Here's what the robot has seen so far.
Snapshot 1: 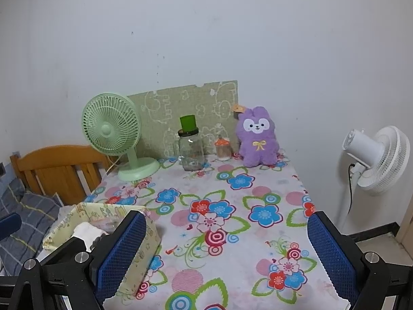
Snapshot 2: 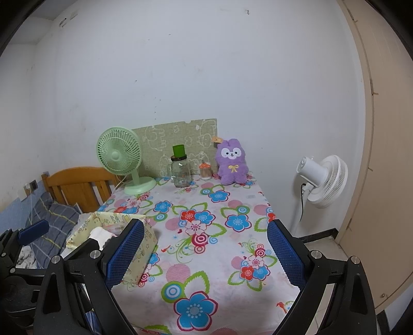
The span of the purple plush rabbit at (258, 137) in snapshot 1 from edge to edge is 0.130 m.
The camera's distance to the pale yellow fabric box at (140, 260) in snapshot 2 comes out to 0.307 m.
